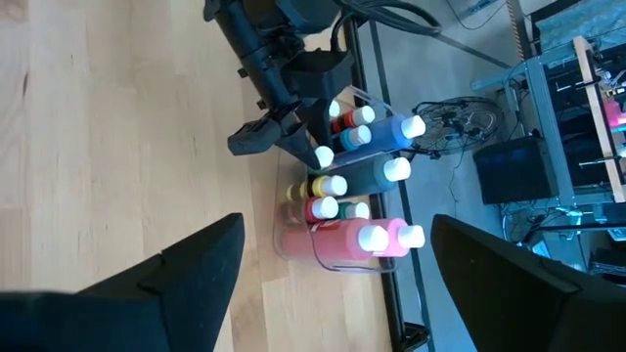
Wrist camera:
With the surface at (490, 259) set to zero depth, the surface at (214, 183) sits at thirty-four centimetres.
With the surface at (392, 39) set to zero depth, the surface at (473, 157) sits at thirty-nine centimetres.
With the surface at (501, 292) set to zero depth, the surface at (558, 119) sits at two hundred forty-six centimetres.
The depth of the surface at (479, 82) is three hundred one centimetres.
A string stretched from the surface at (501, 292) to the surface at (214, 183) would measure thirty-eight centimetres.
